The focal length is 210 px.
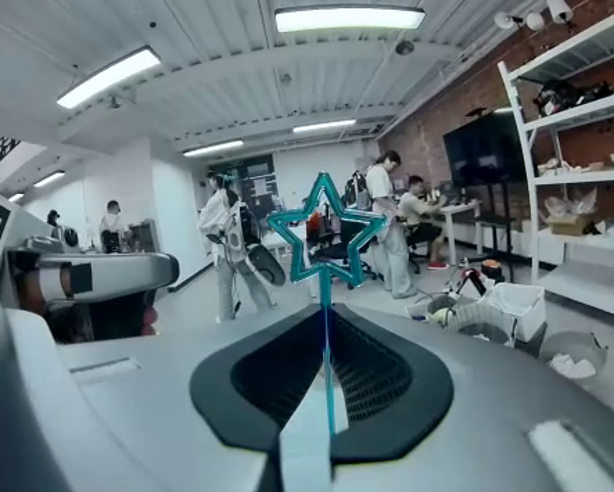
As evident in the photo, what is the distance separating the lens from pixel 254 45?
1.613m

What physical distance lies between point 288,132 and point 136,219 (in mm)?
3688

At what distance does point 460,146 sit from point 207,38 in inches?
123.46

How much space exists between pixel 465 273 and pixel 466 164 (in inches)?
52.29

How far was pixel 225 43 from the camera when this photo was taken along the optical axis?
4.942ft

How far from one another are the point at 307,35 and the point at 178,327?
3.756 metres

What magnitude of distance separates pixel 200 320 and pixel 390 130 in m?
5.330

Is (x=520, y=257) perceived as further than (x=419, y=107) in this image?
No

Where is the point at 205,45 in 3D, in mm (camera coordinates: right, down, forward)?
(-1135, -1999, 1460)

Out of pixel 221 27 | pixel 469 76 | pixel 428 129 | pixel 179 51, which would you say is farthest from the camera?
pixel 428 129

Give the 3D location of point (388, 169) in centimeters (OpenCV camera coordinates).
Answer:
(87.1, -79.5, 201.0)

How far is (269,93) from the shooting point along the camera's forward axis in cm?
274.2

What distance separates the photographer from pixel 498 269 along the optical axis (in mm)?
1621

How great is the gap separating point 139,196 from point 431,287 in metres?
4.884

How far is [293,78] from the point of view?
7.879 ft

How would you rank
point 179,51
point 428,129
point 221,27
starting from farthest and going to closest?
1. point 428,129
2. point 179,51
3. point 221,27

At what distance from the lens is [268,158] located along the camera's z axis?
4.939 meters

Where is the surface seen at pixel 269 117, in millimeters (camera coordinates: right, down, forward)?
(-812, -2559, 3694)

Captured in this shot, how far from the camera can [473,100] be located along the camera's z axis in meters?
1.837

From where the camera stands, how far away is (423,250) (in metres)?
3.170

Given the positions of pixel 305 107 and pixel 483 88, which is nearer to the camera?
pixel 483 88

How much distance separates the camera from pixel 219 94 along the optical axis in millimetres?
2515

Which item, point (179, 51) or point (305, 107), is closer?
point (179, 51)
